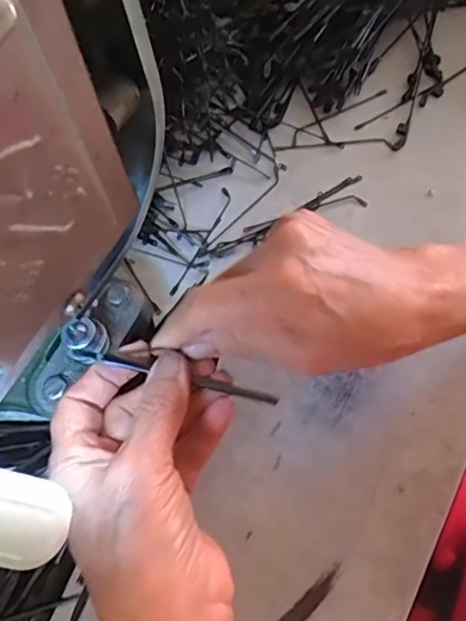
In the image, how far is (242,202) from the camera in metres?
0.38

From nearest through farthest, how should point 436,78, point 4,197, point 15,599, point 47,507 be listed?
1. point 4,197
2. point 47,507
3. point 15,599
4. point 436,78

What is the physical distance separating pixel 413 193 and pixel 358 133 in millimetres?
61

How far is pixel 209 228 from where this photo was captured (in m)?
0.37

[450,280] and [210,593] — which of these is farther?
[450,280]

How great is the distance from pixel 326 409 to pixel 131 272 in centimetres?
15.2

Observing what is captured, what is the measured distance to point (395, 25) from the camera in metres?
0.40

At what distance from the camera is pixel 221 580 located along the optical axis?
0.743 ft

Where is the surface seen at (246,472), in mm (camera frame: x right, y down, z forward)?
(8, 92, 319)

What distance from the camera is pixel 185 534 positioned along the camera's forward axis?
22.0cm

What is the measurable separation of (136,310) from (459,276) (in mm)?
176

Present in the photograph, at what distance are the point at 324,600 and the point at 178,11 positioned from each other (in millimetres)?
367

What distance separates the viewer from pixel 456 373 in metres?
0.33

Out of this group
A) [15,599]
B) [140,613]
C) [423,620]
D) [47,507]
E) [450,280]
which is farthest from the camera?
[423,620]

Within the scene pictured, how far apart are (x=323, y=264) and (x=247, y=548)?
0.17 metres

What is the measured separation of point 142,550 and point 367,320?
0.418ft

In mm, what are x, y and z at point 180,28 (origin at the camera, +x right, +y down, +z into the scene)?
(-34, -186, 354)

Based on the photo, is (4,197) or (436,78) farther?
(436,78)

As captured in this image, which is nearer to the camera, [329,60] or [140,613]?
[140,613]

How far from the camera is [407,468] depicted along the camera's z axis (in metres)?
0.32

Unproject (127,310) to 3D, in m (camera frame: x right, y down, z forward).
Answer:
(-0.061, -0.001, 0.320)

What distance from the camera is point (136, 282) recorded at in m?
0.36

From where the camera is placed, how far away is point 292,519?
0.31 metres
